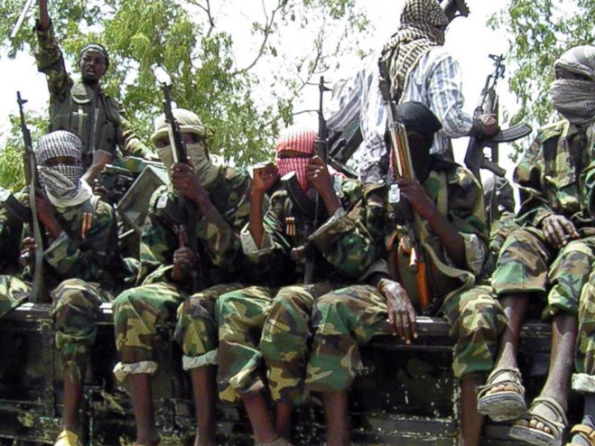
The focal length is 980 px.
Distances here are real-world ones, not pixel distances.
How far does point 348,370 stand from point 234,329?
50cm

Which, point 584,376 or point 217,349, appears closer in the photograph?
point 584,376

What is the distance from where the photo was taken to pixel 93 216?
474cm

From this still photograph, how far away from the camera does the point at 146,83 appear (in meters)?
16.4

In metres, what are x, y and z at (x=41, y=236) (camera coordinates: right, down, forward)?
(-1.22, 0.06, 4.67)

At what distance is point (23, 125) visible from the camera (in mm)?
4787

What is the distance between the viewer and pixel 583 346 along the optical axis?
3.10m

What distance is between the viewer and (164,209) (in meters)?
4.29

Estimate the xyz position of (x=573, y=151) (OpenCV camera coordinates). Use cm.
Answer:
(121, -31, 424)

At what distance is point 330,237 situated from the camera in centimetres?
390

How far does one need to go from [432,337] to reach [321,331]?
1.29 feet

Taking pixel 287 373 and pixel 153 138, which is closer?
pixel 287 373

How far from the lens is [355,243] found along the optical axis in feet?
12.8

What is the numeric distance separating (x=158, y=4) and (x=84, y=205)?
1242 centimetres

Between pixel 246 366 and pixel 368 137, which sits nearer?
pixel 246 366

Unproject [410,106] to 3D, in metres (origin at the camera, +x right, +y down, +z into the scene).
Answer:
(0.47, -0.48, 4.05)

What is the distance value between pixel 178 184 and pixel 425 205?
3.41 ft

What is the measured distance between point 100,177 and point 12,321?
1.69m

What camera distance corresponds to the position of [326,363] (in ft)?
11.1

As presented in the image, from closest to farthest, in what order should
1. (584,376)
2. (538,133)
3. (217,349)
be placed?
(584,376), (217,349), (538,133)

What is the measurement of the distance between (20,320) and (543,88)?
10409mm

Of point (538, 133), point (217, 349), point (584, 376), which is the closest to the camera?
point (584, 376)

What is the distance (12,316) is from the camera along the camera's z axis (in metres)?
4.28
